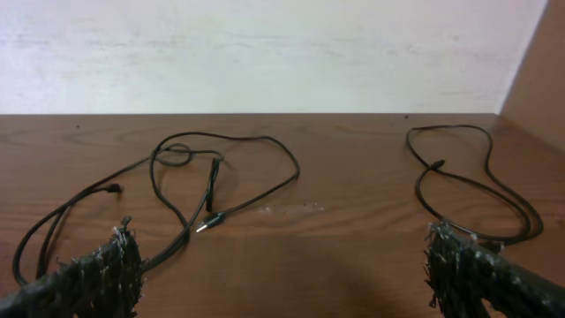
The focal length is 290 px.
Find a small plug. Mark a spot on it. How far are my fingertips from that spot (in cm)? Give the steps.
Where the fingertips would meet: pixel (279, 263), depth ≈ 9.5 cm
Small plug: pixel (213, 220), depth ≈ 33.6 cm
Ahead = object depth - fingertip depth = 33.6 - 9.5 = 24.1 cm
Right of the fingertips ≈ -7.8 cm
Down from the fingertips ≈ 3.9 cm
Distance = sqrt(ahead^2 + right^2 + down^2) = sqrt(24.1^2 + (-7.8)^2 + 3.9^2) = 25.6 cm
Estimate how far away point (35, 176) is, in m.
0.403
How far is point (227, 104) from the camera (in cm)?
60.8
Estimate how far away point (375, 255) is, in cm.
30.4
